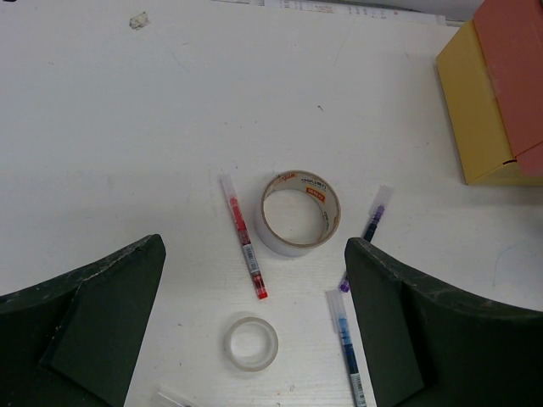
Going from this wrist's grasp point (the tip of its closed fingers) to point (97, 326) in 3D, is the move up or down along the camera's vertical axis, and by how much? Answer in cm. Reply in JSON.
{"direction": "down", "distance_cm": 1.7}

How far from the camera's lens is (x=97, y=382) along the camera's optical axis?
0.093 meters

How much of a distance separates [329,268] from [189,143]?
21.5 cm

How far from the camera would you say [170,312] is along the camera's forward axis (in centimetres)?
33.0

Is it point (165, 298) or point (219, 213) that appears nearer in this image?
point (165, 298)

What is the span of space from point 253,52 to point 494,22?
0.288 m

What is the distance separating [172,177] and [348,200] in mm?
206

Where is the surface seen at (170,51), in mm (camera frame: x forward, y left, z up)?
(431, 124, 203)

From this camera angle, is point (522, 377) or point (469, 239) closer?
point (522, 377)

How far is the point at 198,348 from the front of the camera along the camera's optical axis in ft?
1.060

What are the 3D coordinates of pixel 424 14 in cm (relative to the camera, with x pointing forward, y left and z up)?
(53.4, -25.9, 31.1)

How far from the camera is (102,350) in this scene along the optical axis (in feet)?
0.313

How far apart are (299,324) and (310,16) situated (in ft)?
1.395

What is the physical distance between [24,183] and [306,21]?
420 mm

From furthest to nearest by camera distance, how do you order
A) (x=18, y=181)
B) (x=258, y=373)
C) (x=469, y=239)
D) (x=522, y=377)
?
(x=469, y=239), (x=18, y=181), (x=258, y=373), (x=522, y=377)

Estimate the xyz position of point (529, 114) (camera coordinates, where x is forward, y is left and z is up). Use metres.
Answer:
(0.337, -0.270, 0.095)

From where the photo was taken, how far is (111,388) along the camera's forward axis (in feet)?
0.334

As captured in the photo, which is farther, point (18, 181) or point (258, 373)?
point (18, 181)

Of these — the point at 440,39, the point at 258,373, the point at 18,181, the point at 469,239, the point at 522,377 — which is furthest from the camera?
the point at 440,39

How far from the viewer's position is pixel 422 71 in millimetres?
479

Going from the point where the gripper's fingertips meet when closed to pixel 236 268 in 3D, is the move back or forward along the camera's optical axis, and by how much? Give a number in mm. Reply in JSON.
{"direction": "forward", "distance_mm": 204}

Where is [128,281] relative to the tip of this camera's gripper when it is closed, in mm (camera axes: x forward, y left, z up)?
(-36, 41, -9)

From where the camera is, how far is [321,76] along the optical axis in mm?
451

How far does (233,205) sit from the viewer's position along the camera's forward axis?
36.6 cm

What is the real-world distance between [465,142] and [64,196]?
48.2 centimetres

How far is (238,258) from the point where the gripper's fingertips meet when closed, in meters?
0.212

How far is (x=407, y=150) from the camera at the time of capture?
1.416ft
